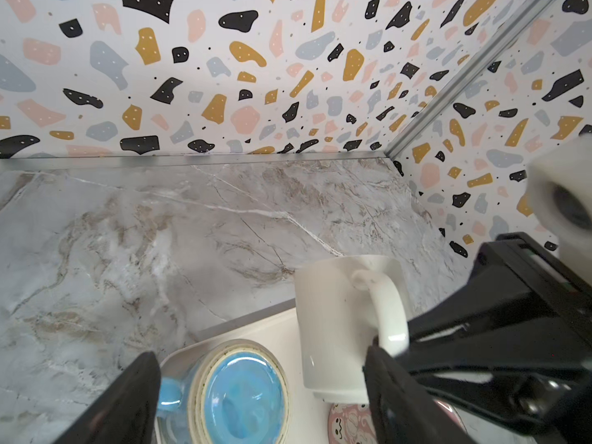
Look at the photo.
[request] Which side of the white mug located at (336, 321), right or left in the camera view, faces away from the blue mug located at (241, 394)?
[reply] Right
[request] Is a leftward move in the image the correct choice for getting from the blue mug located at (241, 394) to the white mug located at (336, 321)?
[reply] No
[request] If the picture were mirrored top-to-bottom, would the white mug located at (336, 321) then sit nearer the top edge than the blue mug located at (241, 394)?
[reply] No
